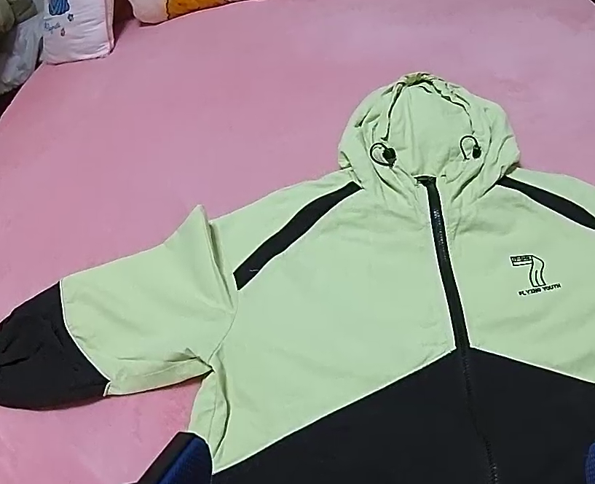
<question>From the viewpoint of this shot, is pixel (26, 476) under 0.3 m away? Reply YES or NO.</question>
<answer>NO</answer>
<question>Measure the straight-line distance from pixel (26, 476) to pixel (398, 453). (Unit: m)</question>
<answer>0.449</answer>
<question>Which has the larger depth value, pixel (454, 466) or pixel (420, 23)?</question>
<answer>pixel (420, 23)</answer>
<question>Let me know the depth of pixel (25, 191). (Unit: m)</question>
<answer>0.806</answer>
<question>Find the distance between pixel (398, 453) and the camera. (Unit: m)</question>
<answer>0.352</answer>
